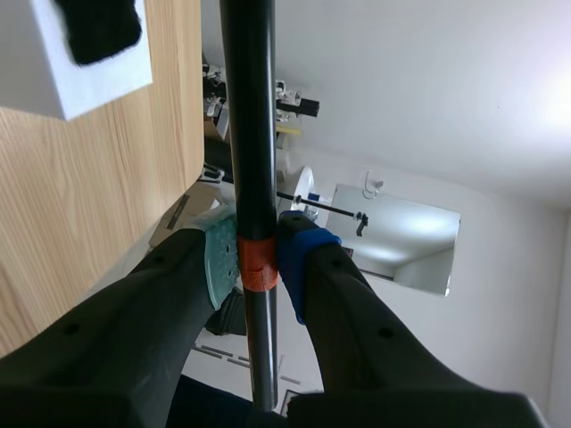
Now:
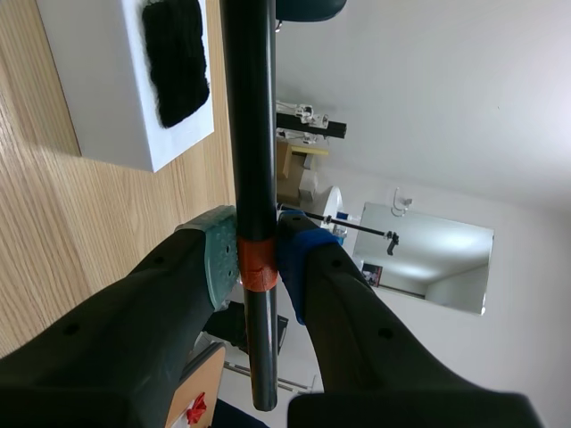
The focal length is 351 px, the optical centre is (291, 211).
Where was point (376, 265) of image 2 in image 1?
[347, 247]
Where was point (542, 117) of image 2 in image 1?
[512, 102]
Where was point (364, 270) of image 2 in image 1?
hidden
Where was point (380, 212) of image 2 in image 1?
[351, 194]
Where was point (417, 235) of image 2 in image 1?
[388, 218]
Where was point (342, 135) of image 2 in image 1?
[314, 114]
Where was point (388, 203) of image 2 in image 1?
[360, 185]
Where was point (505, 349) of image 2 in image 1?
[466, 328]
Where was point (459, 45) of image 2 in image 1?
[435, 23]
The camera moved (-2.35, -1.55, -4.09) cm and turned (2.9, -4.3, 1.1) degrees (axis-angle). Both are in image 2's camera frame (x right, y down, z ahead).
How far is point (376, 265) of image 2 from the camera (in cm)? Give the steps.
Same point in image 1: (347, 247)
Lens distortion: small
Corrected for the turn = (347, 247) rotated by (-2.9, 4.3, -1.1) degrees = (376, 264)
Shift in y = 264 - 265 = -1 px, too small to triangulate
Depth by eye ~ 254.3 cm
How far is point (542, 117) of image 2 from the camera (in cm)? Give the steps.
Same point in image 1: (512, 102)
Lens distortion: small
Corrected for the turn = (512, 102) rotated by (-2.9, 4.3, -1.1) degrees = (545, 112)
Shift in y = 112 - 117 = -5 px, too small to triangulate
Depth by eye ~ 157.4 cm
